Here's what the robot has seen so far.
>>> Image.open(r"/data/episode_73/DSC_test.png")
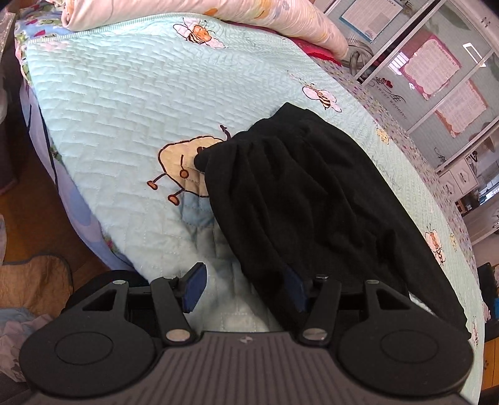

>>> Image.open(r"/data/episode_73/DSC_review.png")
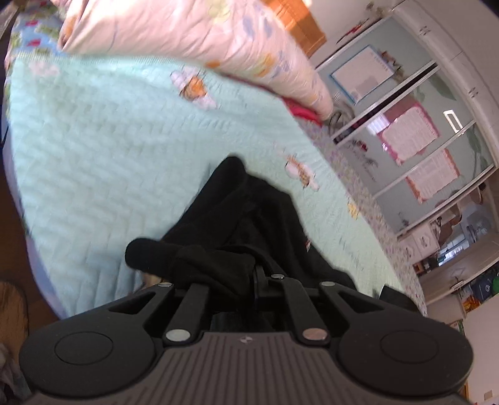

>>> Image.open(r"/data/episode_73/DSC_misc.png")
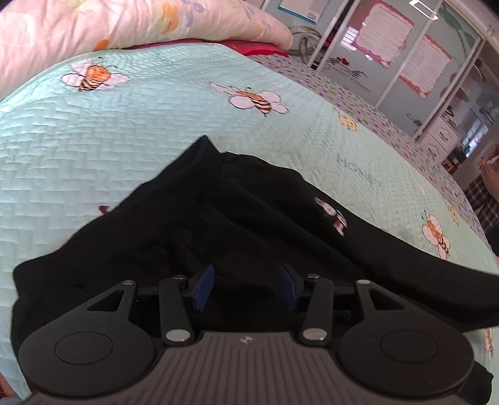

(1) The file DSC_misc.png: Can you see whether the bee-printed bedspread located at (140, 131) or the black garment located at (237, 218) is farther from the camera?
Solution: bee-printed bedspread
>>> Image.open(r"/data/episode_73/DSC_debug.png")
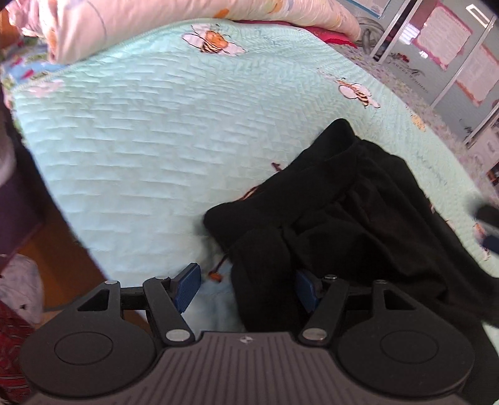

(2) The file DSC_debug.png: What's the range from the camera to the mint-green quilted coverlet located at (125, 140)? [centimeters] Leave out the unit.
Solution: 18.9
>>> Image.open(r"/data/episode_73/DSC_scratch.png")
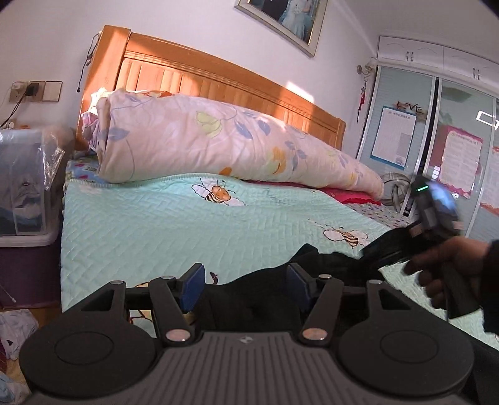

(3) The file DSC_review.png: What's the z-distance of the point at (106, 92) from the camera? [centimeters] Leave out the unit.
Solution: 25.2
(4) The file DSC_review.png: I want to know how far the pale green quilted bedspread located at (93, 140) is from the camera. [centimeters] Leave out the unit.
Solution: 21.0
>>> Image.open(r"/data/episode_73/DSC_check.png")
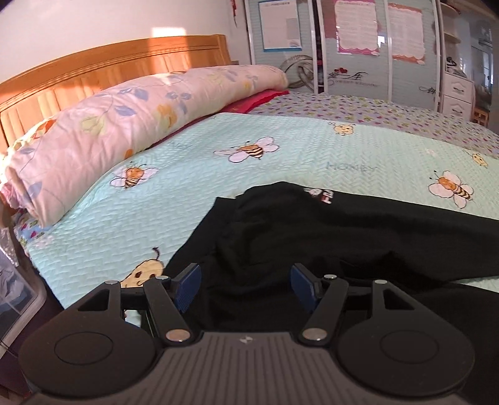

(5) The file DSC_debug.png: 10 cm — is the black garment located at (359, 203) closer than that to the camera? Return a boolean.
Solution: False
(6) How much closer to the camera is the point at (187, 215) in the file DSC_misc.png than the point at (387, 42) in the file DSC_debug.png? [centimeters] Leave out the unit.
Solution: 123.8
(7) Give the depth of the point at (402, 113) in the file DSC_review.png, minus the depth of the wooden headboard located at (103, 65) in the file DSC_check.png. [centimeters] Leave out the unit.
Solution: 105.6
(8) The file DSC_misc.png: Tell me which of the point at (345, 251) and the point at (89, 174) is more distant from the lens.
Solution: point at (345, 251)
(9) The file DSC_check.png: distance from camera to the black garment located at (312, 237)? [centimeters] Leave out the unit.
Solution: 32.8
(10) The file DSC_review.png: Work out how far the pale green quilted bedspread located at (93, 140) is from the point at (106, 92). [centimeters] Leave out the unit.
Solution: 10.2
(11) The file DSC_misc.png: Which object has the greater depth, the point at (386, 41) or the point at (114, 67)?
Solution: point at (386, 41)
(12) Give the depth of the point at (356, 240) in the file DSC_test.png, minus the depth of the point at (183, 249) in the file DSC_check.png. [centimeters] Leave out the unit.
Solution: -5.8
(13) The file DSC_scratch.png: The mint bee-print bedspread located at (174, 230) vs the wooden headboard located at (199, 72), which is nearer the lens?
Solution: mint bee-print bedspread
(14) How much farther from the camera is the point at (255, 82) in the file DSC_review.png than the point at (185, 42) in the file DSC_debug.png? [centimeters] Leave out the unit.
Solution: 31.3
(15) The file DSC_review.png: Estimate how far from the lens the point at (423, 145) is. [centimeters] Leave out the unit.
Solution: 180.2
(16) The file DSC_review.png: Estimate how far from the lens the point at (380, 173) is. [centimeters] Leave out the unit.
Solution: 212.8
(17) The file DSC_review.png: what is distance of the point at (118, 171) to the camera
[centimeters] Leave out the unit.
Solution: 22.0
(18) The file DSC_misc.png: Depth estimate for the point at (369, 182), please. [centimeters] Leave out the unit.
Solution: 43.5
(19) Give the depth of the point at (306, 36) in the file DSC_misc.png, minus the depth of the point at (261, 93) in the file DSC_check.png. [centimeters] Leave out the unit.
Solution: 41.9
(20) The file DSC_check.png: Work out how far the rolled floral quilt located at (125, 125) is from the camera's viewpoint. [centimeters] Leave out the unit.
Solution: 54.4
